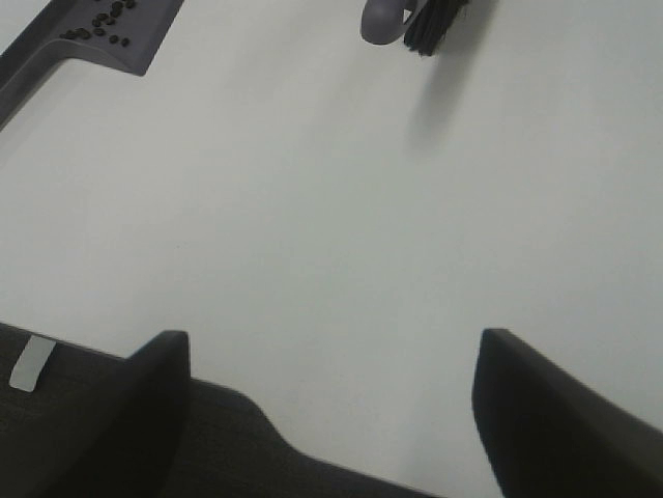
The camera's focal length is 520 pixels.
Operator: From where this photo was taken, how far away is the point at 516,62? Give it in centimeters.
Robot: 46.7 cm
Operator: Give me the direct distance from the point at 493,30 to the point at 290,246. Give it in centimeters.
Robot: 28.7 cm
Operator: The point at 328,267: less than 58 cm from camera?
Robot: yes
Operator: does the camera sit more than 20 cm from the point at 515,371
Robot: no
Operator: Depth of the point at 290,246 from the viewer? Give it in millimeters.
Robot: 386 mm
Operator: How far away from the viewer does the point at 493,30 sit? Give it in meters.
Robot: 0.487 m
